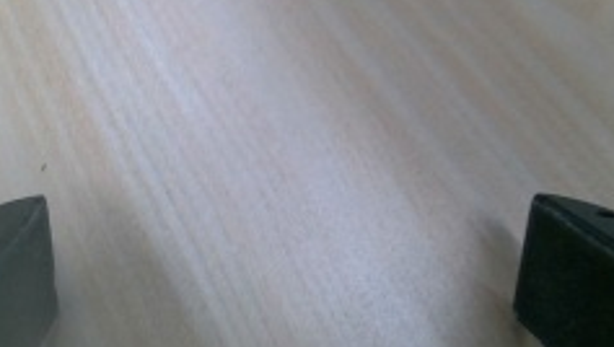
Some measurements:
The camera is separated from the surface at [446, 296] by 10.4 centimetres.
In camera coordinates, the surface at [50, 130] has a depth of 10.7 centimetres.
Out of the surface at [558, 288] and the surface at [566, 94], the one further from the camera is the surface at [566, 94].
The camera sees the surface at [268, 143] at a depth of 11.0 centimetres.
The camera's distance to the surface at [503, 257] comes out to 10.8 centimetres.
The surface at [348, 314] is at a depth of 10.1 centimetres.
